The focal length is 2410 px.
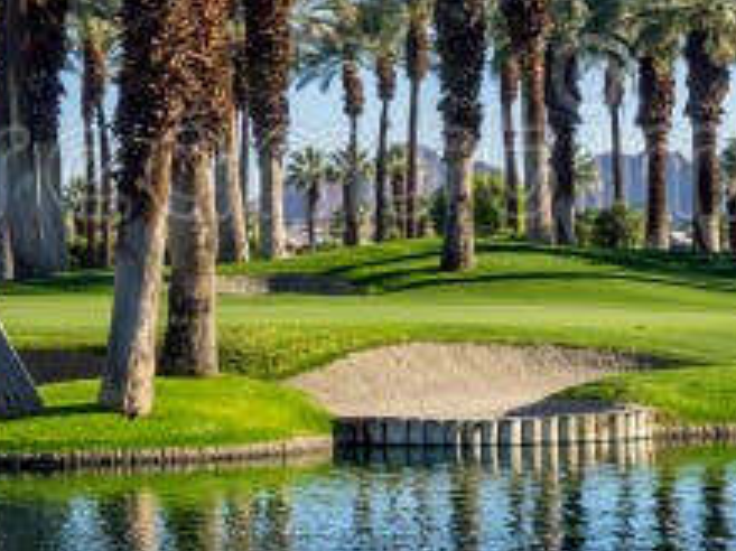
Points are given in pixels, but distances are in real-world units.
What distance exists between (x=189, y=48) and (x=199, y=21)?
648mm

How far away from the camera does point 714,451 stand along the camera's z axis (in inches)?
1805

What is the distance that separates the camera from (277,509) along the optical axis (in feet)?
124

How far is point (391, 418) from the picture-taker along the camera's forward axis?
48.4 metres

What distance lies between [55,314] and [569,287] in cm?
2120

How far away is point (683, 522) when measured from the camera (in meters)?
35.6

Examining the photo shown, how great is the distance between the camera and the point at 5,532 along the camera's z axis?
35365 millimetres

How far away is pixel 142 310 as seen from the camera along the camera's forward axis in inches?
1795

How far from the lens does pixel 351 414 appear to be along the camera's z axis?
5201cm

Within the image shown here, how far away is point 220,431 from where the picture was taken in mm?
45538

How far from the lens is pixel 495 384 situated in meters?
55.5

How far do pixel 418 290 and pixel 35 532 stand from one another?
1753 inches

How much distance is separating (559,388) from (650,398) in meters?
5.38

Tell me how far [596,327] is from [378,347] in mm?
7052

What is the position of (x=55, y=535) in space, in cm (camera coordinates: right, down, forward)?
(-449, 373, 3492)

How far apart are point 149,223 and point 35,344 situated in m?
10.9

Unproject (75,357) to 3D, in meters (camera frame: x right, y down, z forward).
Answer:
(-6.72, 1.88, 55.58)

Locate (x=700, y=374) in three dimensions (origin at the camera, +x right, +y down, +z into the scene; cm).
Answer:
(718, 213, 5210)
